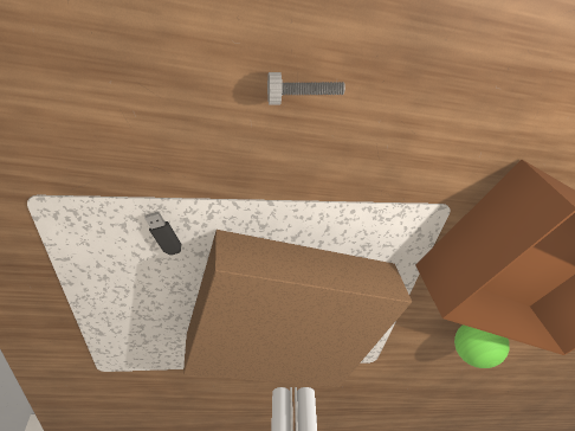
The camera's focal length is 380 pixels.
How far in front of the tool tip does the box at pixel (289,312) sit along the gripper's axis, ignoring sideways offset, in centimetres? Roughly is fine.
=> approx. 17cm
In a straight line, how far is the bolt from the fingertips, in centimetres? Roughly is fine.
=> approx. 20cm
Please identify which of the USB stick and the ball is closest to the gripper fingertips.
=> the USB stick
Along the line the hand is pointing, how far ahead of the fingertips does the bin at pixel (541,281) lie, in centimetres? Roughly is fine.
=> approx. 25cm
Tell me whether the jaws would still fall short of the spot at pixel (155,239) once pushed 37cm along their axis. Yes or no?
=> no
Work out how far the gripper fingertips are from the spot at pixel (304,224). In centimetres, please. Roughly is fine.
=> approx. 22cm
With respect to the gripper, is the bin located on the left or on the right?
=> right
